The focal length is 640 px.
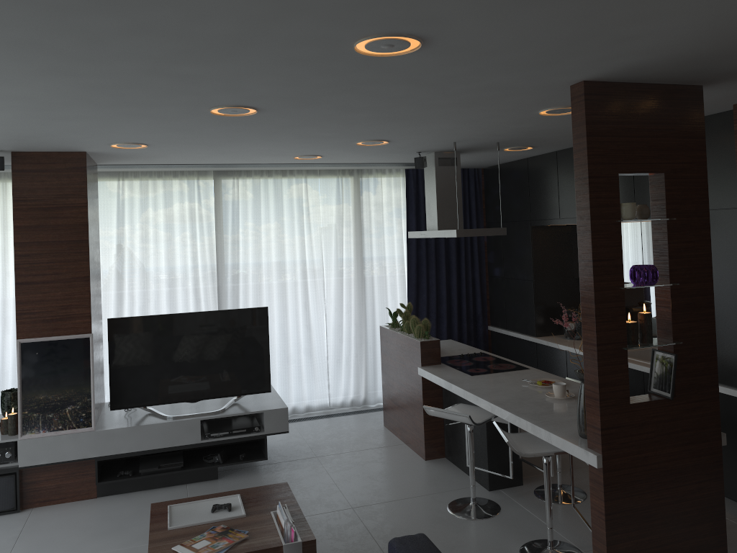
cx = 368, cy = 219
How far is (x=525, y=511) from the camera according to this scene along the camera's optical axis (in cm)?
416

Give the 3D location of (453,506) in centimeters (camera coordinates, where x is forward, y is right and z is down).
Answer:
(425, 57, 192)

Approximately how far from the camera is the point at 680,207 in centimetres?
321

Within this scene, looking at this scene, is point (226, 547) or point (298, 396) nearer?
point (226, 547)

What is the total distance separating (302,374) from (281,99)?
4107 millimetres

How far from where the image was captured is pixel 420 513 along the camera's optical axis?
4.19m

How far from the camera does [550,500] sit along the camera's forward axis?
141 inches

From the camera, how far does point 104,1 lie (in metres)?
1.82

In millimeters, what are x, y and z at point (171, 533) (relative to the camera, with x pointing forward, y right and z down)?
(3300, -1022, 1630)

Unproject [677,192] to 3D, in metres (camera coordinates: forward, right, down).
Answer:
(3.21, 1.56, -0.14)

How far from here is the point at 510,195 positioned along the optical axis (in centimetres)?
668

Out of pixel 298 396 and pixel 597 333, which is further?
pixel 298 396

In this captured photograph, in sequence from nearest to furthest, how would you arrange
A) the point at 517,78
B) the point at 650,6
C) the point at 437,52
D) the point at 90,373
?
1. the point at 650,6
2. the point at 437,52
3. the point at 517,78
4. the point at 90,373

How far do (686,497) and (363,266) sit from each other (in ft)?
13.5

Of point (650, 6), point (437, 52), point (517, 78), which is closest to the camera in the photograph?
point (650, 6)

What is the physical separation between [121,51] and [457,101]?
5.90 ft

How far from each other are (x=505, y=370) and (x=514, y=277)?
1.91m

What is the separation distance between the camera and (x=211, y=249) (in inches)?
253

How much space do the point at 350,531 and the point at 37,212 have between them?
3.11 meters

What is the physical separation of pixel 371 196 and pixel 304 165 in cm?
108

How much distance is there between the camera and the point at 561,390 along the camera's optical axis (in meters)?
4.03

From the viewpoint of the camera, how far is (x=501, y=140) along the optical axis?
506 centimetres

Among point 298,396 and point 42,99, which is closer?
point 42,99
